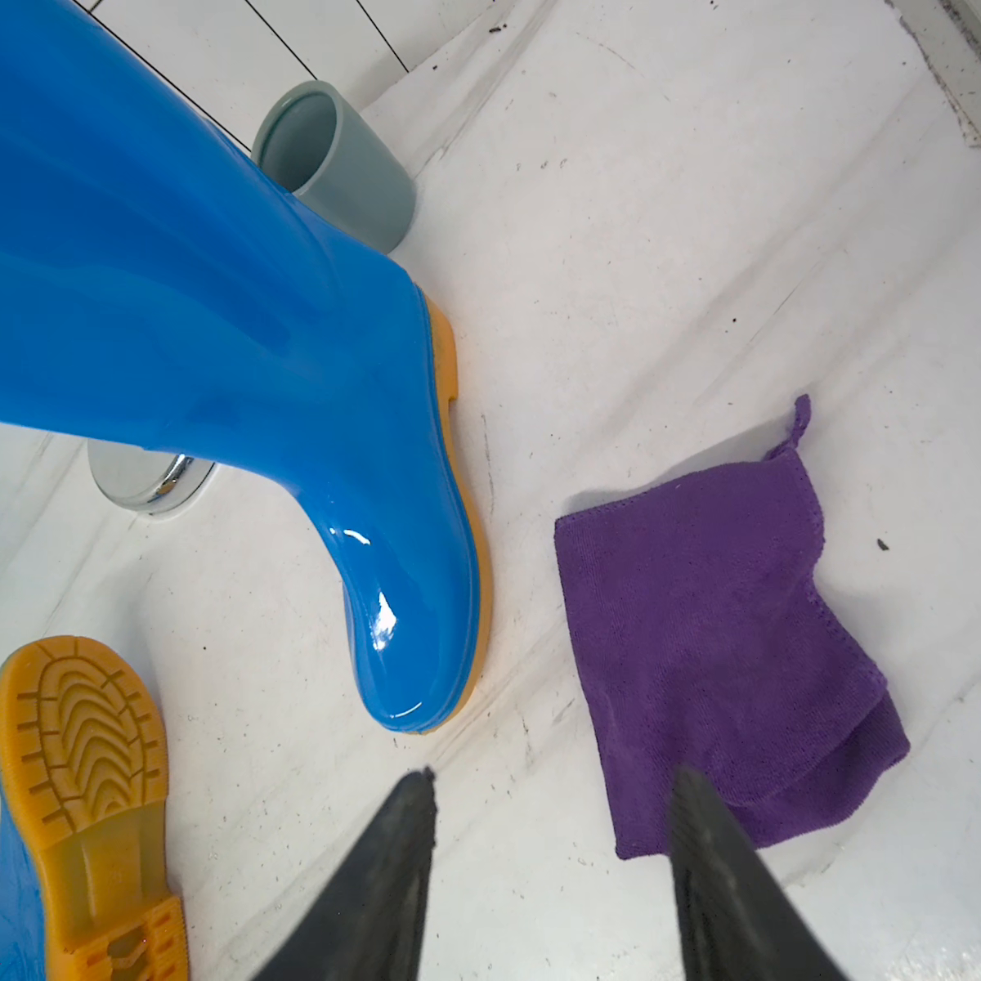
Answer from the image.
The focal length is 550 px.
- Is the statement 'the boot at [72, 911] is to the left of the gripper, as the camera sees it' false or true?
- True.
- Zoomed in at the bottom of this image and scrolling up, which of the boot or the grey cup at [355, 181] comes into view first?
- The boot.
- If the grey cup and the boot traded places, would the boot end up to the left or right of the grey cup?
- Right.
